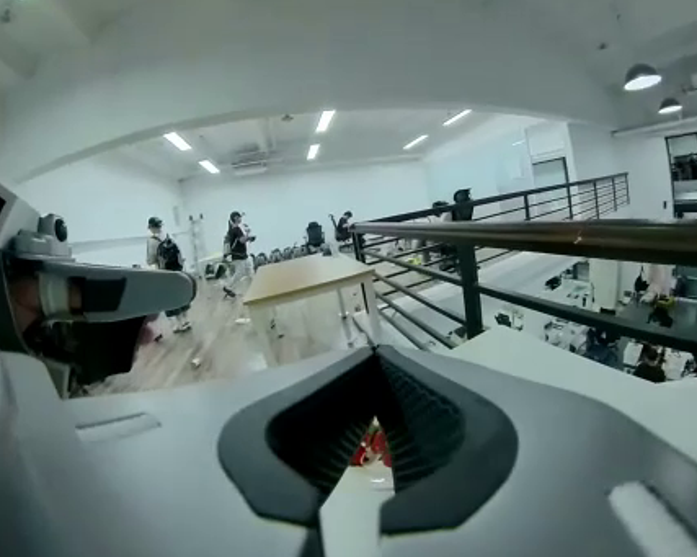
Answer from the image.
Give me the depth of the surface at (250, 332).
Around 2.95 m.
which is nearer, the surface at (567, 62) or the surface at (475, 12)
The surface at (475, 12).
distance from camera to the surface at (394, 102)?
Around 2.05 m.
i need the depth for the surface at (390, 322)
Around 1.94 m.
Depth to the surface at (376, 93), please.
Around 1.97 m.
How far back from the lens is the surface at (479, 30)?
Around 1.85 m.
